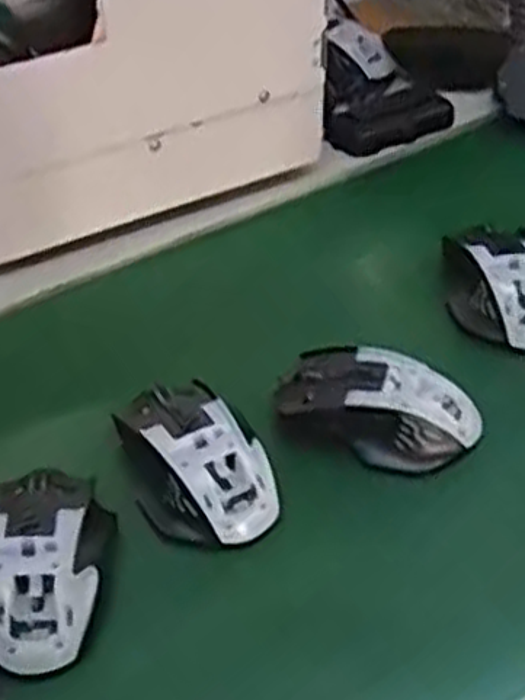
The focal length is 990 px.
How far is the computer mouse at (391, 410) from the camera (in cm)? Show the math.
Opposite edges: (293, 366), (474, 448)
True span ≈ 11.8 cm
Span in pixels = sqrt((474 - 293)^2 + (448 - 366)^2) = 199 px
Depth = focal length * true span / span in pixels = 990 * 11.8 / 199 = 58.7 cm
